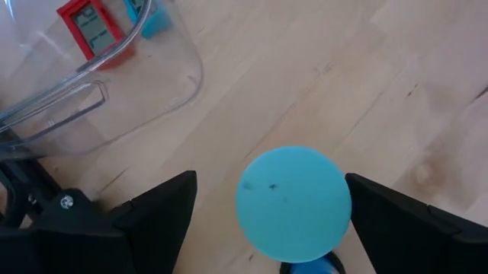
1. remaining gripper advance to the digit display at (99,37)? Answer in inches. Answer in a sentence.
The along-axis distance from the fingertips to the digit display at (99,37) works out to 4.9 in.
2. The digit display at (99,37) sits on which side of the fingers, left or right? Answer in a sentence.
In this image, the digit display at (99,37) sits on the gripper's left.
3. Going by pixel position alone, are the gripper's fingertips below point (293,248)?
No.
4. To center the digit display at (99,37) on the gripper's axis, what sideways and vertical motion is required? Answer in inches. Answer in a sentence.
In the gripper's frame, pointing the fingers straight at the digit display at (99,37) calls for a shift of 5.3 in to the left and 2.6 in up.
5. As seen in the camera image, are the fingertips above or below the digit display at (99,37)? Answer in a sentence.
The fingertips appear below the digit display at (99,37) in the camera image.
